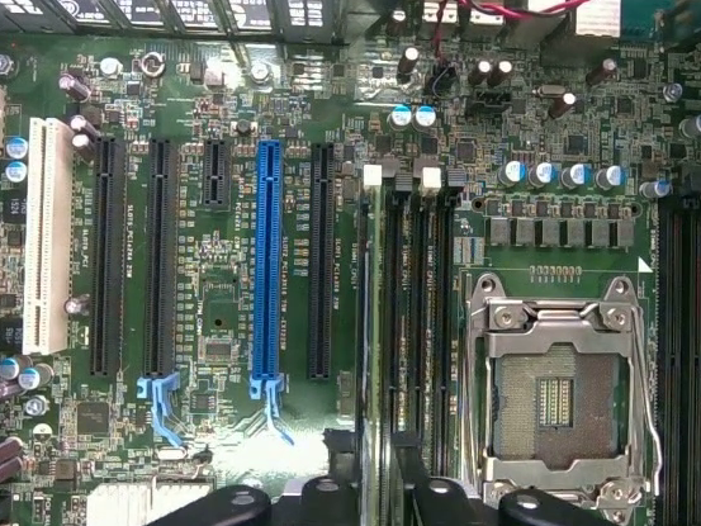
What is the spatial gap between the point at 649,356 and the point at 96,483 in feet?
0.749

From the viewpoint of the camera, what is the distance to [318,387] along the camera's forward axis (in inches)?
7.79

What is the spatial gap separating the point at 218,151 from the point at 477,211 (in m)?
0.104

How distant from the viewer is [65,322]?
0.189 m

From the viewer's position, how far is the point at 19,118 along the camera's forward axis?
192mm

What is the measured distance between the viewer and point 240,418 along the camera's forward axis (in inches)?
7.71

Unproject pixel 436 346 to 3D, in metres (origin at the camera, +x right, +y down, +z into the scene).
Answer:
(0.034, 0.033, 0.199)

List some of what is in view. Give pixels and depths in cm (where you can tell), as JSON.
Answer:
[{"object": "processor socket", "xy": [552, 397], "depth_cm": 20.1}, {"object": "ram", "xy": [377, 332]}]

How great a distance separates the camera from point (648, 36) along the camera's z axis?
207 mm

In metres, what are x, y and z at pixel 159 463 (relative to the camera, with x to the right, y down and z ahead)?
(-0.075, 0.078, 0.194)

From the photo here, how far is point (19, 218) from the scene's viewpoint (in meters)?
0.189

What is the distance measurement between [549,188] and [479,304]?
5.6 cm

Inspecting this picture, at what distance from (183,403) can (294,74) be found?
5.43 inches

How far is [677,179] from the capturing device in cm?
20.3

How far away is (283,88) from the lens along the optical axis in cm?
19.9
